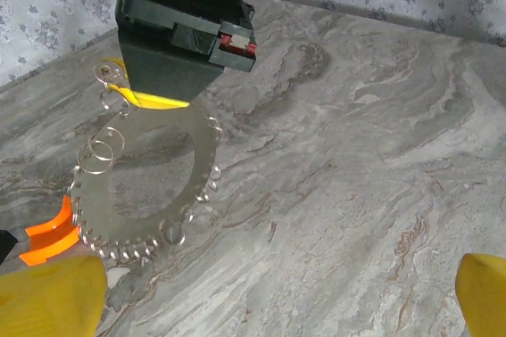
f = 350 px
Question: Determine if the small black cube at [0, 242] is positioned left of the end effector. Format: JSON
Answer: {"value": true}

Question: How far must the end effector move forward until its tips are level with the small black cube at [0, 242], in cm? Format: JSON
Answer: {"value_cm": 18.7}

